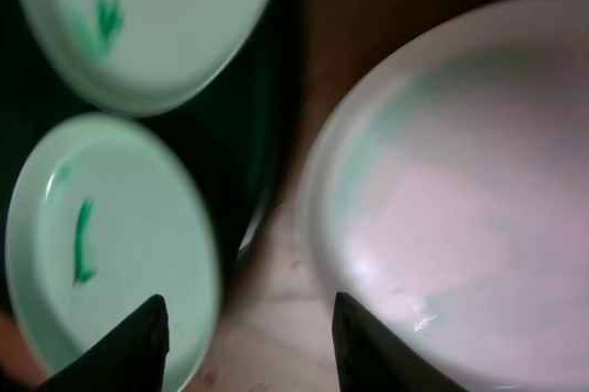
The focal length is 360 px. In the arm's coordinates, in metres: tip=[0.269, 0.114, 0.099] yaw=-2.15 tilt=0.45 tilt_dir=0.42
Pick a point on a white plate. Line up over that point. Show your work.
White plate: at (448, 210)
Going straight down, the gripper lands at: (320, 222)
Error right in the picture ≈ 0.060 m
Error up in the picture ≈ 0.013 m
Picture right, in the arm's axes = (cos(yaw), sin(yaw)) = (cos(-2.15), sin(-2.15)) = (-0.547, -0.837)
Picture up, in the arm's axes = (-sin(yaw), cos(yaw)) = (0.837, -0.547)
Move = error right × picture right + error up × picture up = 0.060 × (-0.547, -0.837) + 0.013 × (0.837, -0.547) = (-0.022, -0.057) m
Target = tip + move = (0.269, 0.114) + (-0.022, -0.057) = (0.247, 0.057) m
Distance to move = √((-0.022)² + (-0.057)²) = 0.061 m
Lined up before moving (within 0.02 m)? 0.061 ≥ 0.02, so no
